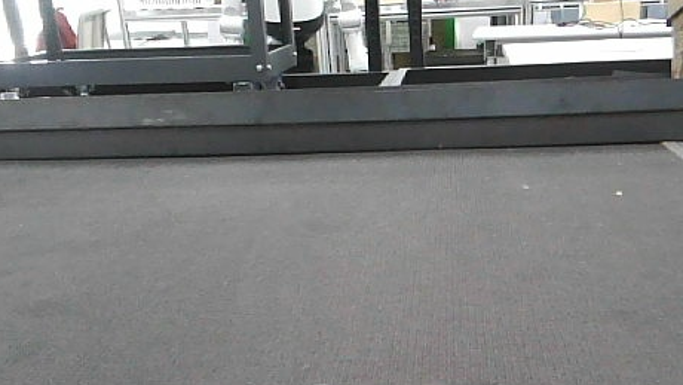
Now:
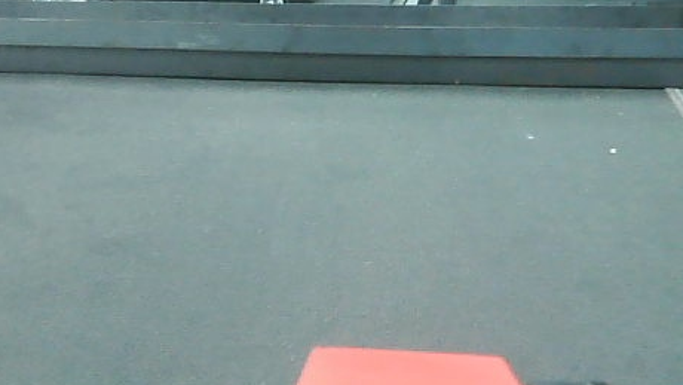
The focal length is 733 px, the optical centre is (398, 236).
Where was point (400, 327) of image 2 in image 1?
[396, 370]
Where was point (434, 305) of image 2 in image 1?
[436, 344]
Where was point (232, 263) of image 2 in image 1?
[190, 316]
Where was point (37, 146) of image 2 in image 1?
out of view
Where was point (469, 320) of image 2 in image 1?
[481, 357]
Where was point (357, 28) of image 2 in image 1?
[332, 95]
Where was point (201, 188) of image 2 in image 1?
[159, 248]
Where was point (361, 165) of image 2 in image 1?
[342, 219]
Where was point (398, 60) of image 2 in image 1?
[377, 126]
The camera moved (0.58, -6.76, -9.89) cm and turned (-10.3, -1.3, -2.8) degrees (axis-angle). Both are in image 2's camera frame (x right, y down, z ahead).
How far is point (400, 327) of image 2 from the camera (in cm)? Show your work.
Match in image 1: (396, 370)
Lens distortion: small
Corrected for the turn = (396, 370) rotated by (10.3, 1.3, 2.8) degrees = (409, 237)
Shift in y = 237 - 327 = -90 px
Pixels from centre = 237 - 236 = 1 px
Depth = (focal length * move down - pixels from centre * move ahead) / shift = (733 * (-6.76) - 1 * (-9.89)) / (-90) = (-4955.08 - (-9.89)) / (-90) = -4945.19 / (-90) = 54.9 cm
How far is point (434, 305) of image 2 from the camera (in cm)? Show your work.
Match in image 1: (436, 344)
Lens distortion: small
Corrected for the turn = (436, 344) rotated by (10.3, 1.3, 2.8) degrees = (450, 214)
Shift in y = 214 - 305 = -91 px
Pixels from centre = 214 - 236 = -22 px
Depth = (focal length * move down - pixels from centre * move ahead) / shift = (733 * (-6.76) - (-22) * (-9.89)) / (-91) = (-4955.08 - 217.58) / (-91) = -5172.66 / (-91) = 56.8 cm
